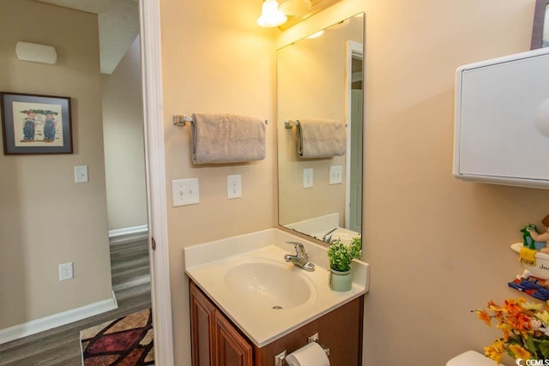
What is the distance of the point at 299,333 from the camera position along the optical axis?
39.1 inches

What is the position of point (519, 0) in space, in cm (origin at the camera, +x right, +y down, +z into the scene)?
(65, -49, 75)

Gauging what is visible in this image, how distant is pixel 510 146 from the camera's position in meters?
0.67

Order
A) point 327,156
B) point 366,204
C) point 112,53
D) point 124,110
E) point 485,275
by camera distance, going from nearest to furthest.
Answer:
point 485,275
point 366,204
point 327,156
point 112,53
point 124,110

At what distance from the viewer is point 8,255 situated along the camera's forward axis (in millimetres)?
2035

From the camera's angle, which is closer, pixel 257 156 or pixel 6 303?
pixel 257 156

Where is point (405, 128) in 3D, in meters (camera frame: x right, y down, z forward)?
(0.48, -0.20, 1.03)

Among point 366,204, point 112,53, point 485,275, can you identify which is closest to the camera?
point 485,275

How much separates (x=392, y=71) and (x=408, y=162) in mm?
347

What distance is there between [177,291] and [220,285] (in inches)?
11.7

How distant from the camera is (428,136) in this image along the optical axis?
97 centimetres

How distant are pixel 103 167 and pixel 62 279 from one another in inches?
37.1

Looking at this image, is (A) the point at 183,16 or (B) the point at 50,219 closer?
(A) the point at 183,16

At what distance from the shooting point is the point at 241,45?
1.47 metres

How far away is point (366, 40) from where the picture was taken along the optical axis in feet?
3.74

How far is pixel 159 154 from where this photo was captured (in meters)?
1.28

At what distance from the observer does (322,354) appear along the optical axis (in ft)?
3.09

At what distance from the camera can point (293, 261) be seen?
1.38 meters

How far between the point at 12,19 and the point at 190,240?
6.80ft

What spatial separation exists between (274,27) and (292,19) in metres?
0.16

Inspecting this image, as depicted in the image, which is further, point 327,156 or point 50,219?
point 50,219

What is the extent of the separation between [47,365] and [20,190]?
3.94 ft

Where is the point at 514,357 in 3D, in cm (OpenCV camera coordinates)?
(55, 40, 65)
